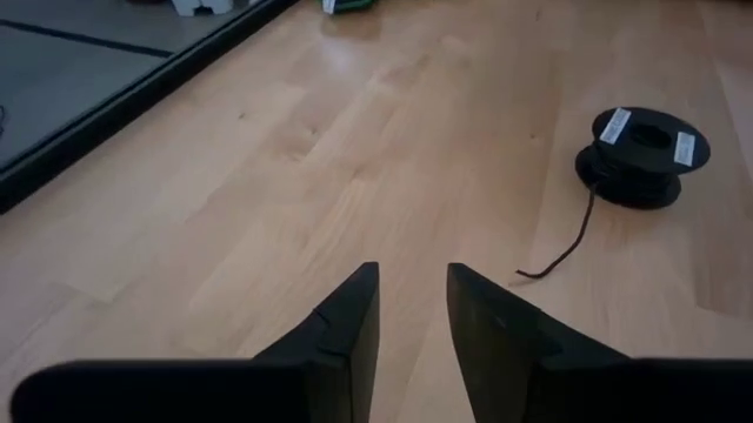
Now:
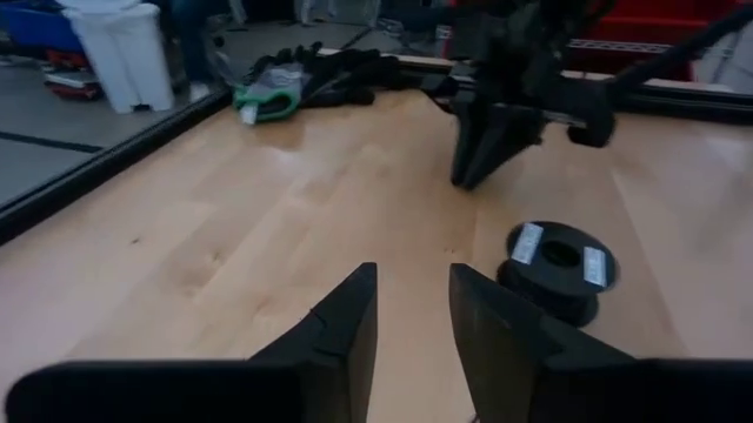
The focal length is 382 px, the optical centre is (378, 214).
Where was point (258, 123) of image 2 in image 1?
[336, 14]
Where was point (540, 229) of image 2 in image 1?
[629, 113]
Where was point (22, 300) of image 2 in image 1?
[162, 159]
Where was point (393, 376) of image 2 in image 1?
[476, 233]
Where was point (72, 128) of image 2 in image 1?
[141, 33]
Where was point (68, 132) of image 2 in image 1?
[139, 36]
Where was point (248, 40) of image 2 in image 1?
out of view
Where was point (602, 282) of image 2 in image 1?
[692, 163]
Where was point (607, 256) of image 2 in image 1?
[700, 140]
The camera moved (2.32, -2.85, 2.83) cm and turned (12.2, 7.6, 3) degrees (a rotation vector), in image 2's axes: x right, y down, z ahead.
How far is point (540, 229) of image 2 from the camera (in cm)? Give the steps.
Match in image 1: (629, 113)
Lens distortion: small
Without the rotation = (629, 113) rotated by (-12.2, -7.6, -3) degrees = (552, 190)
Parallax in y = 190 - 229 = -39 px
Pixels from centre = 190 - 214 = -24 px
Depth = (focal length * move down - pixels from centre * move ahead) / parallax = (382 * (-2.85) - (-24) * 2.83) / (-39) = (-1088.7 - (-67.92)) / (-39) = -1020.78 / (-39) = 26.2 cm
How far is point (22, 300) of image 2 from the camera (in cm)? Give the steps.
Match in image 1: (162, 159)
Lens distortion: small
Without the rotation = (162, 159) rotated by (-12.2, -7.6, -3) degrees = (90, 253)
Parallax in x = 90 - 22 = 68 px
Pixels from centre = 90 - 378 = -288 px
Depth = (focal length * move right - pixels from centre * move ahead) / parallax = (382 * 2.32 - (-288) * 2.83) / 68 = (886.24 - (-815.04)) / 68 = 1701.28 / 68 = 25.0 cm
